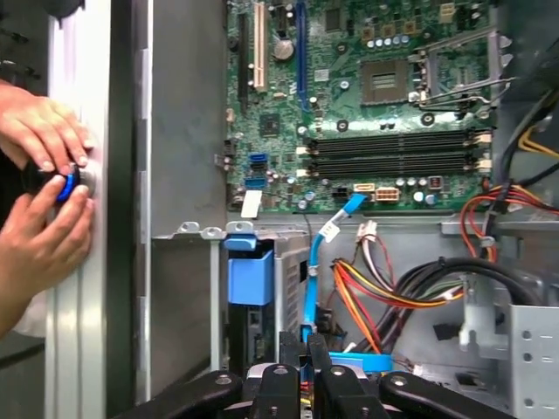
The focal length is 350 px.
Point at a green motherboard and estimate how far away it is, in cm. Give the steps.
Pixel: (367, 95)
Edge pixels: (227, 106), (492, 106)
Size in the image = 492 − 227 = 265 px
Real size ≈ 24.5 cm
Distance = focal length × real size / size in the image = 350 × 24.5 / 265 = 32.4 cm
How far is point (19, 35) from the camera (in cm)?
158.5
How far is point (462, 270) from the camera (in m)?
0.25
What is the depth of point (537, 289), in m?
0.20
